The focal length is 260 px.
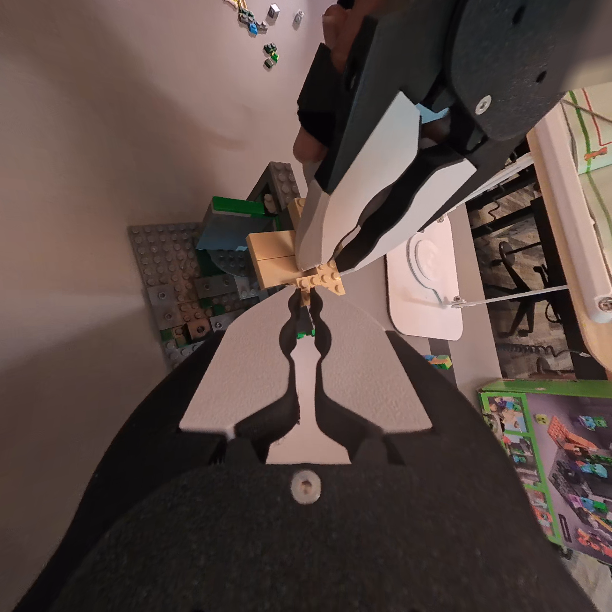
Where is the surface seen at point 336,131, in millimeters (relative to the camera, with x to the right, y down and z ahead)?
(11, -63, 93)

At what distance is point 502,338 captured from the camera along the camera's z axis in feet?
6.362

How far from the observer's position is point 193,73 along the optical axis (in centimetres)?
24.3

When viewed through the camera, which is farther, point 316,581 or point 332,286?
point 332,286

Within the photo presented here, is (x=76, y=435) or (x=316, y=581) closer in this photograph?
(x=316, y=581)

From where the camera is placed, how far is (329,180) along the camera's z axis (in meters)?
0.103

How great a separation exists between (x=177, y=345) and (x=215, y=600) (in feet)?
0.570

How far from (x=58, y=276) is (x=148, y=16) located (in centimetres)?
24.9

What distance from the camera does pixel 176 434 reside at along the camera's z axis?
62 mm

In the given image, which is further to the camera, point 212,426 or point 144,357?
point 144,357

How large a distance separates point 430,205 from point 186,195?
0.191 m

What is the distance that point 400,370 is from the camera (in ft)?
0.260

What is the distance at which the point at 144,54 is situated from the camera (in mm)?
221

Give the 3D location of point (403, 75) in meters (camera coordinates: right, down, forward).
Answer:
(0.031, -0.074, 0.082)

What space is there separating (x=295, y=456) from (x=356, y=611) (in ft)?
0.684

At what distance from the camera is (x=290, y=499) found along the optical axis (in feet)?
0.157

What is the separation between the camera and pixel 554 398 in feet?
1.073

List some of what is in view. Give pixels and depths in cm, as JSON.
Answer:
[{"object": "grey baseplate", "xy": [162, 255], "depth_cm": 19.7}]
